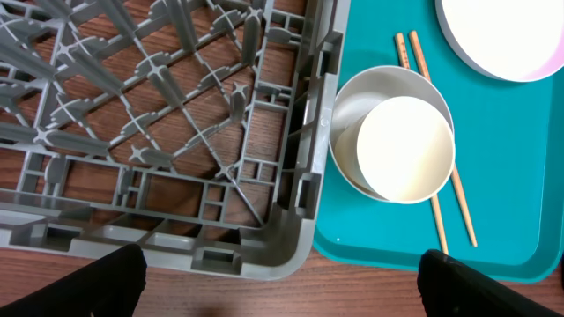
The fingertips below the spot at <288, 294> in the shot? no
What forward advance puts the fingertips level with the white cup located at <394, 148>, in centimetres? 11.7 centimetres
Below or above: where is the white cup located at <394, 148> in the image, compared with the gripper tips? above
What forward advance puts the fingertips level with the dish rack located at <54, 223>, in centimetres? 6.8 centimetres
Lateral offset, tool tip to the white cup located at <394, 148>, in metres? 0.080 metres right
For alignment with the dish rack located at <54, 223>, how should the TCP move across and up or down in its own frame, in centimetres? 13.9 centimetres left, 3.9 centimetres down
